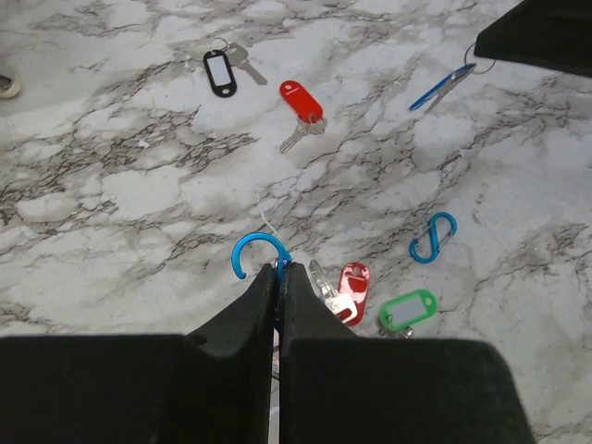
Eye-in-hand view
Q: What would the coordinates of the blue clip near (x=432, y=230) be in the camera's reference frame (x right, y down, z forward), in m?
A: (0.110, 0.003, 0.299)
